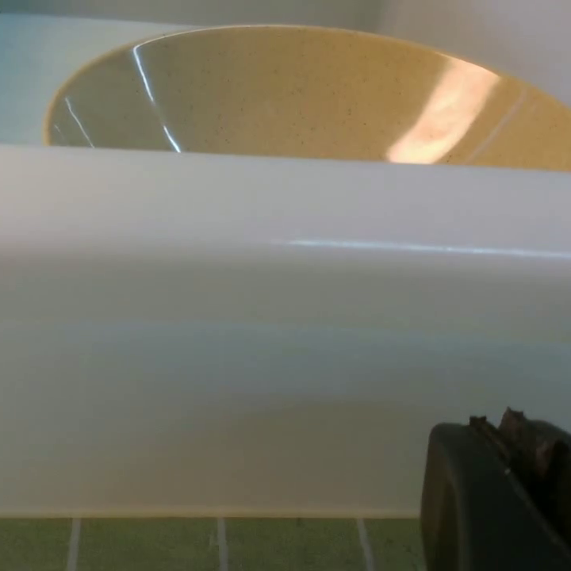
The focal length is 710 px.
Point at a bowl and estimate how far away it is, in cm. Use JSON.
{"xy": [304, 92], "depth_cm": 37.2}
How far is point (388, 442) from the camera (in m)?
0.202
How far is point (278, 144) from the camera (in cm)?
37.1
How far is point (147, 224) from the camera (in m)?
0.140
